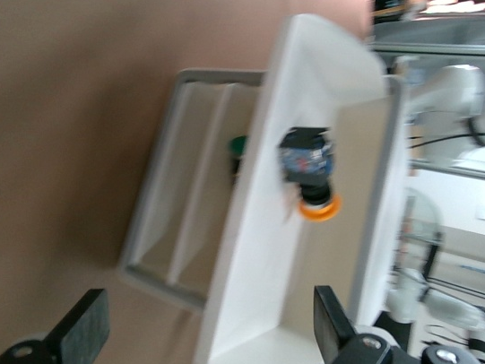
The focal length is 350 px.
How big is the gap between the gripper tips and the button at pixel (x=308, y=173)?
0.154 m.
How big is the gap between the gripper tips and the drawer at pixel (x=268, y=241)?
0.138 m.
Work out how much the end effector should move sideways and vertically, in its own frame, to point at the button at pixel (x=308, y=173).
0.072 m to the right, then 0.043 m up.
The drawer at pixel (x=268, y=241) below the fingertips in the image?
No.
